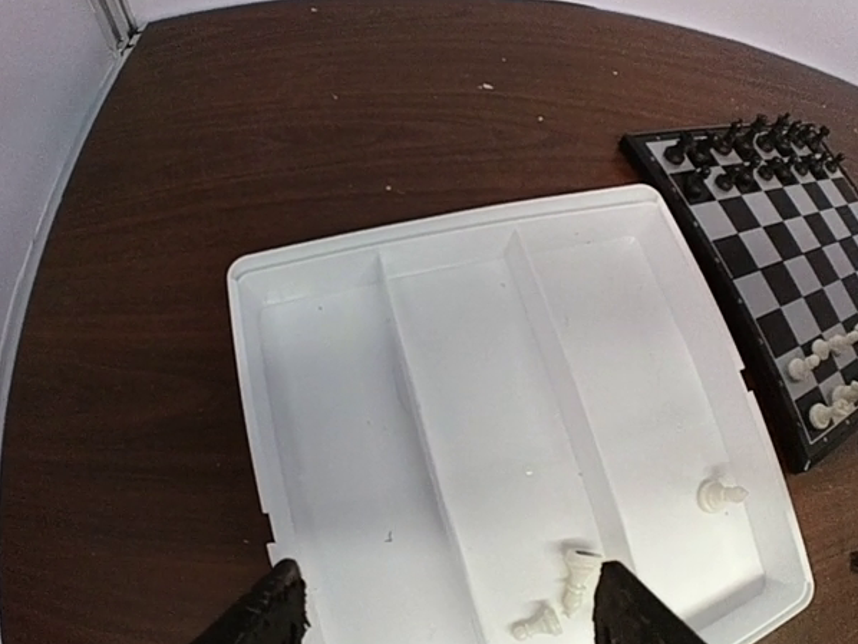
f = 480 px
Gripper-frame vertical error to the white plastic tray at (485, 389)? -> 49 mm down.
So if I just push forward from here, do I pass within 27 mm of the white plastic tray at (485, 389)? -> No.
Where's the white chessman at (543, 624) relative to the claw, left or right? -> Right.
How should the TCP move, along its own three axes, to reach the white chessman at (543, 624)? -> 48 mm to the right, 137 mm down, 73 mm forward.
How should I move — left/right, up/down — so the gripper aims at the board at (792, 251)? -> 274 mm to the right, 20 mm up.
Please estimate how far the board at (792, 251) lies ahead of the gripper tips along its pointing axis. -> 256 mm.
